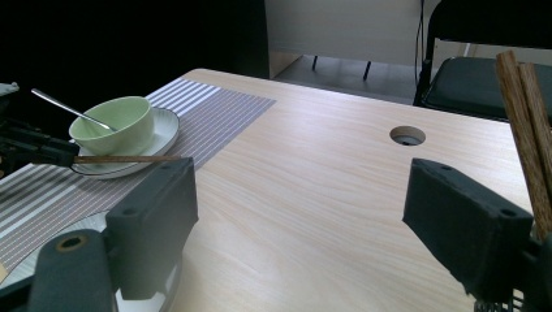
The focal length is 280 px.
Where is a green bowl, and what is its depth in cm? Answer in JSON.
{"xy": [125, 113], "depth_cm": 48.3}
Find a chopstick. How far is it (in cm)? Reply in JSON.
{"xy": [526, 111], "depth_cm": 14.6}
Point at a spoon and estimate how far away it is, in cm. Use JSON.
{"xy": [37, 92], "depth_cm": 43.5}
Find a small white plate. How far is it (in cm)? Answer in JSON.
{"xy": [100, 172], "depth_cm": 42.9}
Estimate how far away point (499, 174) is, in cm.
34.2
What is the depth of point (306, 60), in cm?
229.9
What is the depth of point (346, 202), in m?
0.342
